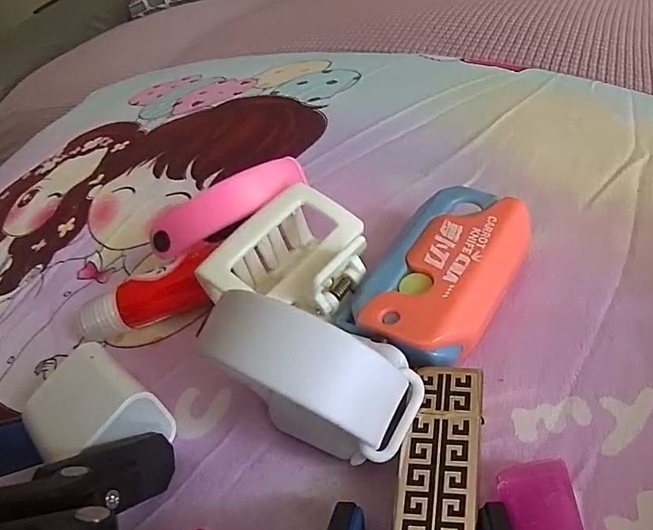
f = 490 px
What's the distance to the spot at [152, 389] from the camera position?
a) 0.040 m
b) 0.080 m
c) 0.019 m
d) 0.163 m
d) 0.163 m

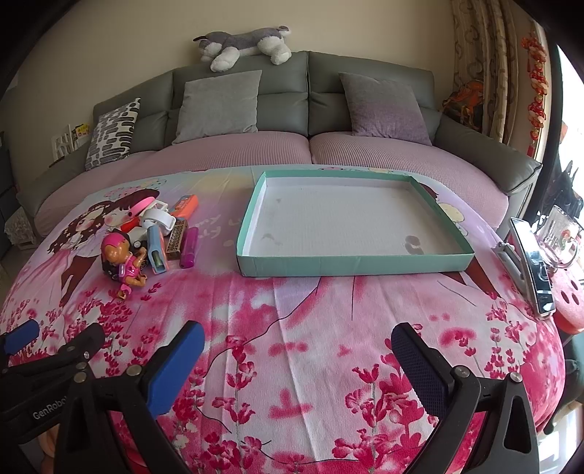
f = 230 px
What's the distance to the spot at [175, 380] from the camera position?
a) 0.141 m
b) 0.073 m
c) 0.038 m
b) 0.073 m

